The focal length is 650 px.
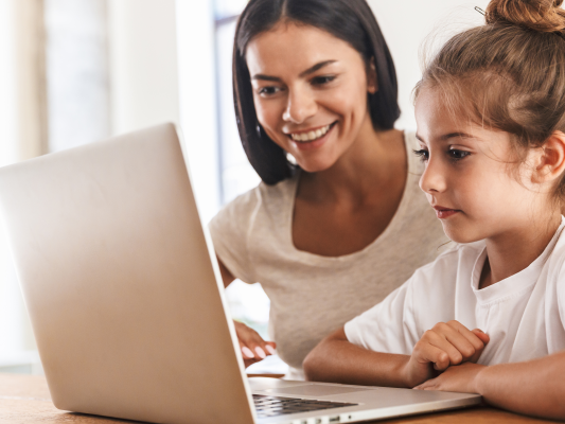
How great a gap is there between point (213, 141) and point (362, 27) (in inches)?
87.1

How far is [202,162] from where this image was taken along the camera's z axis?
3.45m

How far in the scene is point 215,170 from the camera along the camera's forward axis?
351cm

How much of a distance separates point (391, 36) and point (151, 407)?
2238 millimetres

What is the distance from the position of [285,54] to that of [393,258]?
47cm

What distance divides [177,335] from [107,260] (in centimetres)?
10

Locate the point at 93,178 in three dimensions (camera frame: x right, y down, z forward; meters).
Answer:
(-0.17, -0.03, 0.60)

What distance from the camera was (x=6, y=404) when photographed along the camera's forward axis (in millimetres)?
896

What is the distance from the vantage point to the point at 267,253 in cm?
145

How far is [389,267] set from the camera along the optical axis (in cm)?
134

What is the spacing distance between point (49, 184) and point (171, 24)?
9.31 ft

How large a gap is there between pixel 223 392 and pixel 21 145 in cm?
327

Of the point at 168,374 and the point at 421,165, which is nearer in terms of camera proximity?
the point at 168,374

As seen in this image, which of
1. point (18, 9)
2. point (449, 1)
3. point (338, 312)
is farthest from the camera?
point (18, 9)

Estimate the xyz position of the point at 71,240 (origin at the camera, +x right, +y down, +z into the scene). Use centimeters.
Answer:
(-21, 3, 65)

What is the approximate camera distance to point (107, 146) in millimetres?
576

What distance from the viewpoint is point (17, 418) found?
30.7 inches

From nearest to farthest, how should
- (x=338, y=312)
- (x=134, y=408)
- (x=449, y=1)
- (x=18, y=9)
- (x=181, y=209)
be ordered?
1. (x=181, y=209)
2. (x=134, y=408)
3. (x=338, y=312)
4. (x=449, y=1)
5. (x=18, y=9)

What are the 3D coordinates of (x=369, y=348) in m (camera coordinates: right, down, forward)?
(0.14, 0.22, 1.03)

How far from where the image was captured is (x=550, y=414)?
609 mm

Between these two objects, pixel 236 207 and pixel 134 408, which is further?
pixel 236 207

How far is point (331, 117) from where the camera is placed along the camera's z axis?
1.37 metres

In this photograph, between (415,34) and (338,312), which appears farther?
(415,34)
